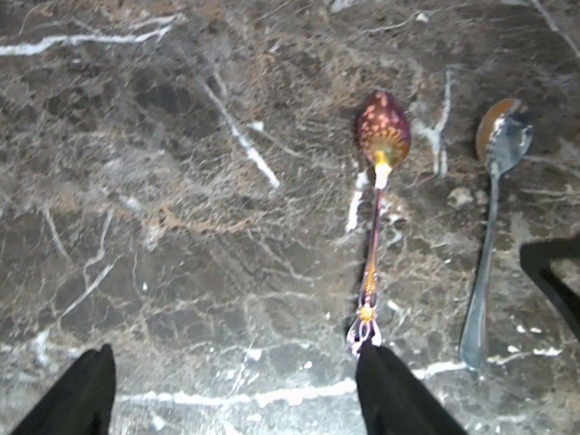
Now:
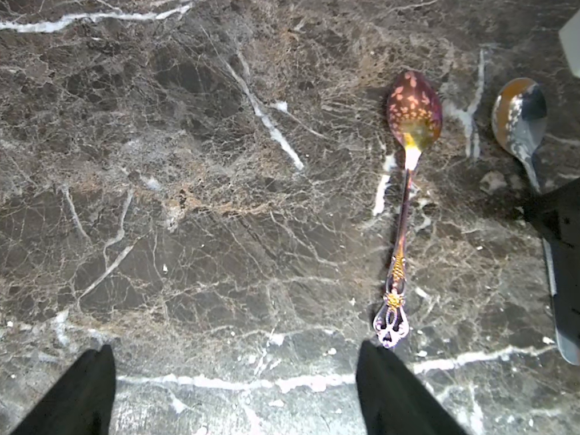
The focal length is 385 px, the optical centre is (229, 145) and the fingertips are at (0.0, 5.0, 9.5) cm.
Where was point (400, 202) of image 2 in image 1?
[372, 218]
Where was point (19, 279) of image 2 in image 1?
out of view
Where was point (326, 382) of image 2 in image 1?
[302, 395]
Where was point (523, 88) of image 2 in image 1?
[506, 108]
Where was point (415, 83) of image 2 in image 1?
[385, 102]
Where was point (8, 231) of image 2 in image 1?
out of view
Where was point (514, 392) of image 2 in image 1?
[481, 400]
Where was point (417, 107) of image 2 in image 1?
[387, 125]
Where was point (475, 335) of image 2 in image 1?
[444, 346]
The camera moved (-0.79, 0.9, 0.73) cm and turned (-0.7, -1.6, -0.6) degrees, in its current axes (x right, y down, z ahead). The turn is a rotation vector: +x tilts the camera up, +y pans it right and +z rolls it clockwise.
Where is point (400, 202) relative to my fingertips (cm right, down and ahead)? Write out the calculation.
Match in image 1: (372, 218)
Lens distortion: small
With the camera's turn undone = (372, 218) rotated by (0.7, 1.6, 0.6) degrees = (383, 215)
Shift in x = 383 - 400 = -17 px
Pixels from centre = 383 - 229 = 154 px
Depth = (focal length × move right - pixels from centre × move ahead) / shift = (385 × (-0.79) - 154 × 0.73) / (-17) = (-304.15 - 112.42) / (-17) = -416.57 / (-17) = 24.5 cm
Right of the camera ≈ 10.9 cm
Down from the camera ≈ 3.4 cm
Offset = (right, down, depth) - fingertips = (10.9, 3.4, 24.5) - (0.0, 5.0, 9.5) = (10.9, -1.6, 15.0) cm
Between the fingers? no
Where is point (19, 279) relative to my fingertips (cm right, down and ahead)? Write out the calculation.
Match in image 1: out of view, so can't triangulate
Depth ≈ 25.2 cm
Right of the camera ≈ -13.7 cm
Down from the camera ≈ 8.2 cm
Offset = (right, down, depth) - fingertips = (-13.7, 8.2, 25.2) - (0.0, 5.0, 9.5) = (-13.7, 3.2, 15.7) cm
Between the fingers? no
